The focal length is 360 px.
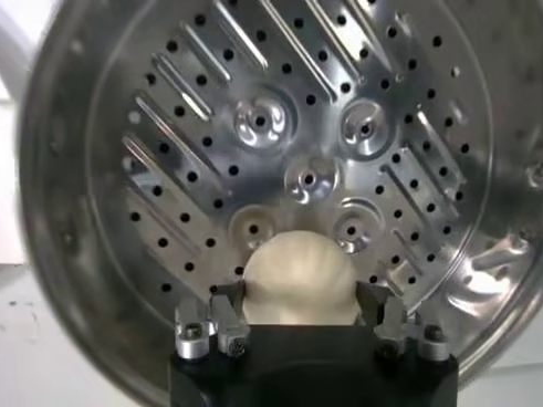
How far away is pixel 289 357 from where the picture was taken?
5.52 inches

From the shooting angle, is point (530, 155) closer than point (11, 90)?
Yes

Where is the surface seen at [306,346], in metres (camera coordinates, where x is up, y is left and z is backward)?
(-0.058, -0.014, -0.146)

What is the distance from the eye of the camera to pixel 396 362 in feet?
0.452

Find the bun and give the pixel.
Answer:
(299, 277)

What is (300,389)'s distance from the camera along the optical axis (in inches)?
4.88

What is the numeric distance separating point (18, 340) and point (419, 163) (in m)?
0.438

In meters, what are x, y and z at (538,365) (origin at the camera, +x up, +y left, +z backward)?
(-0.241, -0.396, -0.518)

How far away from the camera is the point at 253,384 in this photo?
0.128m

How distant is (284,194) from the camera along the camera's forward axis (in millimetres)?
271

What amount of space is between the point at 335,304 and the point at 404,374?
94 millimetres

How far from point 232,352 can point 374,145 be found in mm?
189

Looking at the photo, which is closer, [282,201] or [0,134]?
[282,201]

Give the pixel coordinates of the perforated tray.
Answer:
(302, 133)

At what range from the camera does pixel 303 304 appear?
0.223 meters

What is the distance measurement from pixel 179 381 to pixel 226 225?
0.476 ft

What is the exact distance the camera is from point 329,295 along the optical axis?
0.225 m

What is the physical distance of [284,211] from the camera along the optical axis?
10.69 inches
